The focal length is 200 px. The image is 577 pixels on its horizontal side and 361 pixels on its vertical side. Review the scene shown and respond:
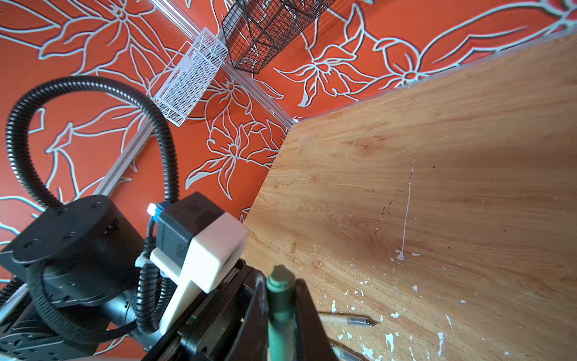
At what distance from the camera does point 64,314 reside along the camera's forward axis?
0.514ft

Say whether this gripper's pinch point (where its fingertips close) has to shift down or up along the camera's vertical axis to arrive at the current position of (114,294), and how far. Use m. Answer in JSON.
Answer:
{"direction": "down", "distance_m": 0.038}

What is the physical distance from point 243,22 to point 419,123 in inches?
20.48

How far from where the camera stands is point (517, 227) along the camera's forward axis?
0.773 ft

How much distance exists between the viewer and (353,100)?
0.64 meters

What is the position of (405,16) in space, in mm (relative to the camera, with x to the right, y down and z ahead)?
(246, -295, 402)

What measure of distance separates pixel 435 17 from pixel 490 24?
8.5 cm

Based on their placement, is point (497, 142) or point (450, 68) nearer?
point (497, 142)

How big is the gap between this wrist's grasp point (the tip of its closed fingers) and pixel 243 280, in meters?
0.09

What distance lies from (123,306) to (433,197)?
40.7 cm

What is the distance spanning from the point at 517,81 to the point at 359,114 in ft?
0.96

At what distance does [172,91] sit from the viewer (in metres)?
0.55

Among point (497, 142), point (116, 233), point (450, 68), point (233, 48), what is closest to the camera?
point (116, 233)

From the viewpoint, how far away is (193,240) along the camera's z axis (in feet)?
0.34

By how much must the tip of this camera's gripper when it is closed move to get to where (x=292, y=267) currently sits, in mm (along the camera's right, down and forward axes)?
(25, 151, 375)

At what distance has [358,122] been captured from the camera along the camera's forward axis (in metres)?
0.55

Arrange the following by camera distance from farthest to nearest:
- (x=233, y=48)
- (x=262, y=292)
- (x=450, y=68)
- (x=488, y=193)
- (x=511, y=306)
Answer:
(x=233, y=48), (x=450, y=68), (x=488, y=193), (x=511, y=306), (x=262, y=292)

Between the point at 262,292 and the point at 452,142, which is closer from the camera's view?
the point at 262,292

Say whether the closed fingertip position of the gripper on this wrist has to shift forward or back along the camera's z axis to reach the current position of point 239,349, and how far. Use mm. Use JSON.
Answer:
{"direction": "back", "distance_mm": 35}

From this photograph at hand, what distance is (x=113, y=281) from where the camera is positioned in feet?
0.50

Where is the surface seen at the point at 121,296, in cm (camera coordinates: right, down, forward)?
(-13.5, 9.6, 17.0)

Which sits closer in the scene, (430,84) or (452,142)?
(452,142)

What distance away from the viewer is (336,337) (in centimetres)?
32.3

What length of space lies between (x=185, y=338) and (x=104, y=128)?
682 millimetres

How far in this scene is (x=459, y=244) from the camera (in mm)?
267

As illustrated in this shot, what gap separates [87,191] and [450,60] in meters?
0.95

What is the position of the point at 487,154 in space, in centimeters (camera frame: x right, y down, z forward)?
(29.9, -2.7, 29.3)
